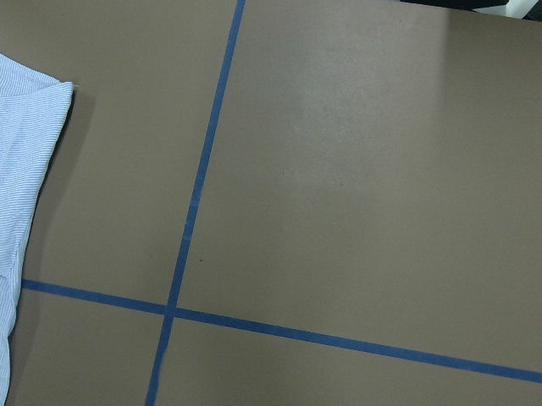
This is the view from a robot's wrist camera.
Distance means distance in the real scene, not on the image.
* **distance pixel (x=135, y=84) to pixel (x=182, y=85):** 57 mm.
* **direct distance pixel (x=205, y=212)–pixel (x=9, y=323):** 231 mm.
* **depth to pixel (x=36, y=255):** 426 mm.
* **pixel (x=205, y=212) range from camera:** 429 mm.
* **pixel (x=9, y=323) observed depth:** 404 mm.
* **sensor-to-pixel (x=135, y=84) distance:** 461 mm.
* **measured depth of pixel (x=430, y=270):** 411 mm.
